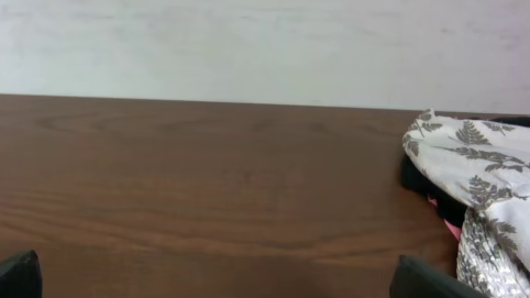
How distant is the patterned cloth located at [498, 164] from the gripper fingertips? No need to be exact.
Answer: ~33cm
